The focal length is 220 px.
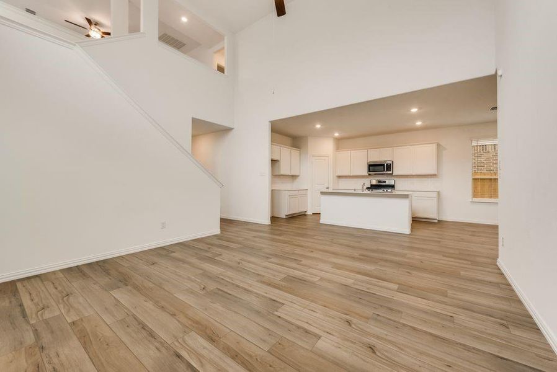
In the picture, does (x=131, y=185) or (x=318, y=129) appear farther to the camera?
(x=318, y=129)

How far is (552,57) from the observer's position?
1.42 metres

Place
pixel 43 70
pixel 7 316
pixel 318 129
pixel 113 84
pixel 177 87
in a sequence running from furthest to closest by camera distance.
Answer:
pixel 318 129 → pixel 177 87 → pixel 113 84 → pixel 43 70 → pixel 7 316

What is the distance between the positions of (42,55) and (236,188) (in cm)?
432

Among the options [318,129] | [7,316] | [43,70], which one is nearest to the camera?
[7,316]

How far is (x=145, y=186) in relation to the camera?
11.2ft

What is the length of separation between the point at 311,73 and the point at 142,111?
351 cm

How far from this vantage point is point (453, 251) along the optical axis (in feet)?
11.1

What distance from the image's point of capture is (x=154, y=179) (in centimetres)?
352

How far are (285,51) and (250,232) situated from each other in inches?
172

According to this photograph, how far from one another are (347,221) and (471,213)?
11.7 ft

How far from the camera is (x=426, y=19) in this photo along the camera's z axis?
3.66 metres

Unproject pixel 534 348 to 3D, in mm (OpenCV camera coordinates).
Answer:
(1628, 1030, 1396)

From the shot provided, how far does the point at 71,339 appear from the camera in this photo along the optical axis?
1.45 metres

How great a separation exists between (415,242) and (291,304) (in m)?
3.05

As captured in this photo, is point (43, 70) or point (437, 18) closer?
point (43, 70)

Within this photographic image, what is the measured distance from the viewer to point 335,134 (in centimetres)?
739

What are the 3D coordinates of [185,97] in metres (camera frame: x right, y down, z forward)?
(-2.16, -2.07, 5.12)

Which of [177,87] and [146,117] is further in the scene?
[177,87]

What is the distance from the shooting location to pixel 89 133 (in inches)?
114

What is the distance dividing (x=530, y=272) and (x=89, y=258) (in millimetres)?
4608

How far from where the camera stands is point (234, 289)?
83.8 inches

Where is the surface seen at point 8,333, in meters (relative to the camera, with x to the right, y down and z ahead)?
(-1.85, 1.01, 1.51)
